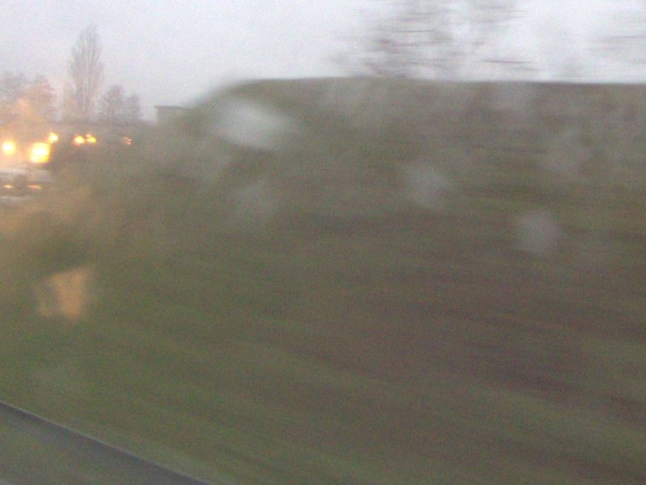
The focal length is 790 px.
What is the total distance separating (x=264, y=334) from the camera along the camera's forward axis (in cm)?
694

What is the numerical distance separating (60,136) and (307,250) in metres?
34.7

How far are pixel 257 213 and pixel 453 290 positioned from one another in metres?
3.08

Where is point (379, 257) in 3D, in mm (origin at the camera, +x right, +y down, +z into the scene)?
(527, 132, 7271)

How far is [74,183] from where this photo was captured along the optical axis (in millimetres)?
12839

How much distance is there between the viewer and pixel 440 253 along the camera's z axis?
6.97 m

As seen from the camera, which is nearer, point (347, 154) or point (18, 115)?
point (347, 154)

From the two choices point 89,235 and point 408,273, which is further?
point 89,235

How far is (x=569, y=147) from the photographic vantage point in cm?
766

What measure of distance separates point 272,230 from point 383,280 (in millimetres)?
1825

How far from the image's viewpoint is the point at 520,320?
5886 mm

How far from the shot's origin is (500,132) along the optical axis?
27.3 feet

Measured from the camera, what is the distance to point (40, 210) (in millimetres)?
12021

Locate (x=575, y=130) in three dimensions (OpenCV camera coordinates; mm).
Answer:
(2617, -1116, 7921)

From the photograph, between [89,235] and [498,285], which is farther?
[89,235]

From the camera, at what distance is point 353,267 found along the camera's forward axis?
729 cm

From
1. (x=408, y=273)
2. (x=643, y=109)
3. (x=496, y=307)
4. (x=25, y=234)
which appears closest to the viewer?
(x=496, y=307)

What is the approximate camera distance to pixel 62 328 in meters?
8.14

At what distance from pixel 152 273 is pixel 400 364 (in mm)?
3478

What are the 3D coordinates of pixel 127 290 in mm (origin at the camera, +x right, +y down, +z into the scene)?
(-1950, 468, 8442)

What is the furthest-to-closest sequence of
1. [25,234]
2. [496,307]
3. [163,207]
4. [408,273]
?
[25,234]
[163,207]
[408,273]
[496,307]

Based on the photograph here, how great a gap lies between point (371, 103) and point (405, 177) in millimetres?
2270

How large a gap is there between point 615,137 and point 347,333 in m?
3.36
